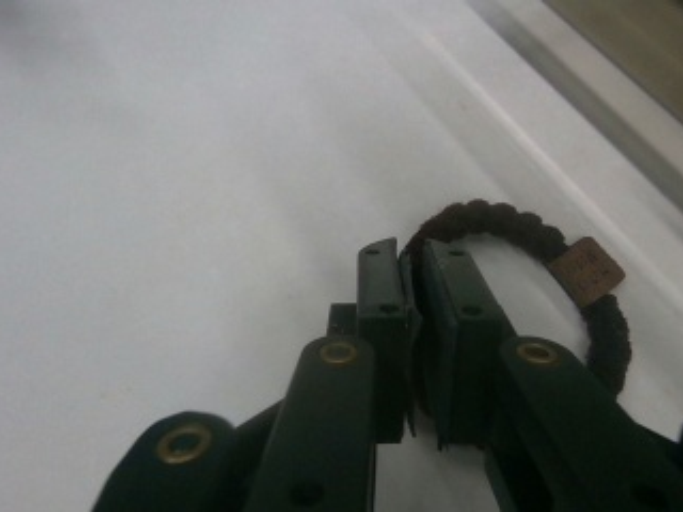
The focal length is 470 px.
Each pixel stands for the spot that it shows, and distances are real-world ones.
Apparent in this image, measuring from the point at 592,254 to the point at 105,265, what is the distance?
0.389ft

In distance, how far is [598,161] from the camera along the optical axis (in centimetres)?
13.4

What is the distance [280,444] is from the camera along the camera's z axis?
5.3cm

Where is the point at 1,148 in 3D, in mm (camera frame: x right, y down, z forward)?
(-100, -32, 141)

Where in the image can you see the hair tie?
[541, 265]

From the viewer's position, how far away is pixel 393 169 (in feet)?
0.44

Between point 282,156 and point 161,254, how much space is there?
0.04 m

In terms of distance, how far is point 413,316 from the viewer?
8.5 cm

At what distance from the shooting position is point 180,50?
0.15m

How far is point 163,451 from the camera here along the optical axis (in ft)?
0.18

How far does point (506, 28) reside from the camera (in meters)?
0.15

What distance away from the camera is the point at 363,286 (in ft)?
0.28

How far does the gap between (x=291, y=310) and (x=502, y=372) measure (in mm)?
65

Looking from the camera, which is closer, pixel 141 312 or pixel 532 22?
pixel 141 312

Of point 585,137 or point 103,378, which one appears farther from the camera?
point 585,137

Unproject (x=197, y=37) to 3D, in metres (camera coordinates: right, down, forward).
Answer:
(-0.048, -0.073, 0.156)

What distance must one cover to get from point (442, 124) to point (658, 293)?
0.249 ft

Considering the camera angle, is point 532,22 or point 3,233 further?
point 532,22
